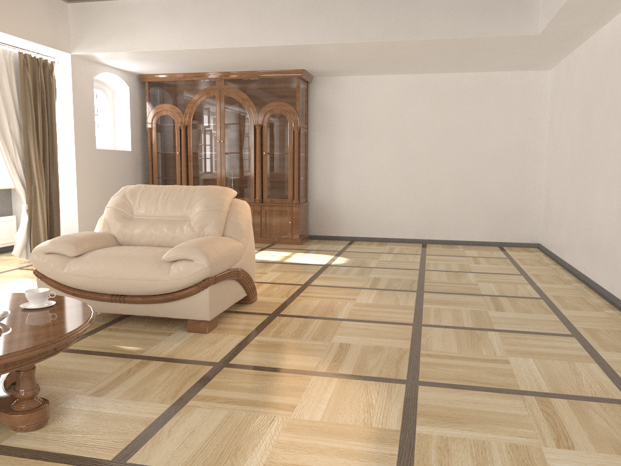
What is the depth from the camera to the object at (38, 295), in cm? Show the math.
Edges: (26, 297), (55, 293)
True span parallel to the image plane: about 13.7 cm
Span in pixels = sqrt((55 - 26)^2 + (297 - 293)^2) = 29 px
Focal length: about 540 px
Distance from the camera = focal length * true span / span in pixels = 540 * 13.7 / 29 = 255.1 cm
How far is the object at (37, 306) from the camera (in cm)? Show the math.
Edges: (20, 306), (55, 303)
True span parallel to the image plane: about 16.6 cm
Span in pixels = sqrt((55 - 20)^2 + (306 - 303)^2) = 35 px
Distance from the camera = focal length * true span / span in pixels = 540 * 16.6 / 35 = 256.1 cm
